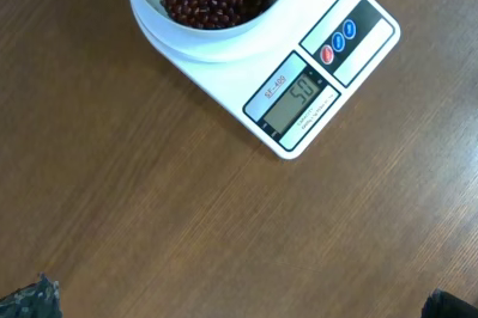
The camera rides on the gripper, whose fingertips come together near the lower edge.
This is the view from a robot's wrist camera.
Please give the horizontal and the vertical move that line up the jaws with the scale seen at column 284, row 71. Use a full sentence.
Answer: Lining the jaws up with the scale requires a translation of 3.2 cm to the right and 0.4 cm up.
Do you know how far the fingertips are from the display seen at column 302, row 91? Use a full sentence.
Answer: The display seen at column 302, row 91 is located 25.9 cm from the end effector's fingertips.
What forward distance along the gripper's axis separates the fingertips from the scale? Use a full sentence.
Answer: The gripper's remaining advance to be level with the scale is 26.0 cm.
